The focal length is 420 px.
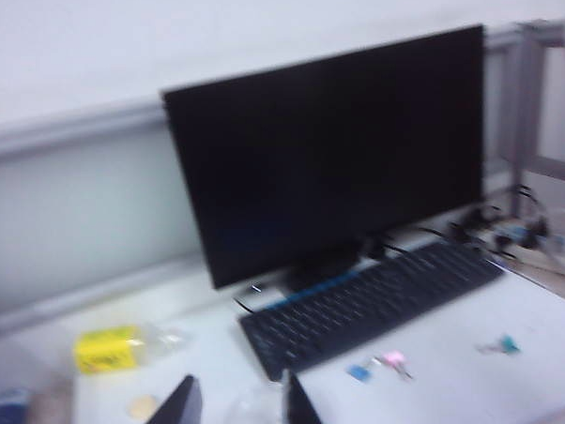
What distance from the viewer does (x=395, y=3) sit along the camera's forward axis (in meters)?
0.763

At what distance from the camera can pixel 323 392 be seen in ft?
1.873

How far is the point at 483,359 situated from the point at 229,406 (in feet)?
1.148

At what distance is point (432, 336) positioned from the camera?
634 mm

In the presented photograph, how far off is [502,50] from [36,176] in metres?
0.910

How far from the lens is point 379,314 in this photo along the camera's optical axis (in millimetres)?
665

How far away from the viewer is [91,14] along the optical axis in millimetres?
601

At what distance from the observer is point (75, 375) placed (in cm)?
73.6

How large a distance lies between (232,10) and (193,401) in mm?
679

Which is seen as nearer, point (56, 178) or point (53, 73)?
point (53, 73)

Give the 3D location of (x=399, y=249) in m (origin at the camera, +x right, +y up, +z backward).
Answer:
(0.236, -0.077, -0.860)

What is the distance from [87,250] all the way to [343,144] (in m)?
0.453

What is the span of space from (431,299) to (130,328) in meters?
0.478

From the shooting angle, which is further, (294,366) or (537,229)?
(537,229)

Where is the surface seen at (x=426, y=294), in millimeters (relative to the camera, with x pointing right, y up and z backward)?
(235, -134, -695)

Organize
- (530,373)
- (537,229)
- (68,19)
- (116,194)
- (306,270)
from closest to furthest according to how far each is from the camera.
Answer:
(530,373)
(68,19)
(116,194)
(306,270)
(537,229)

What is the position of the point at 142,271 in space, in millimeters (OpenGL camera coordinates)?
(-245, -104, -746)

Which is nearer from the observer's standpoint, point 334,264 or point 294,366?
point 294,366

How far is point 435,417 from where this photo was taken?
1.674ft

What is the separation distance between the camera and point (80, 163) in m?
0.659

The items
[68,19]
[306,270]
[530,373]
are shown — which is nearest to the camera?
[530,373]

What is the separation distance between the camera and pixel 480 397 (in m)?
0.527

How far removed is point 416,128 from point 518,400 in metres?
0.430
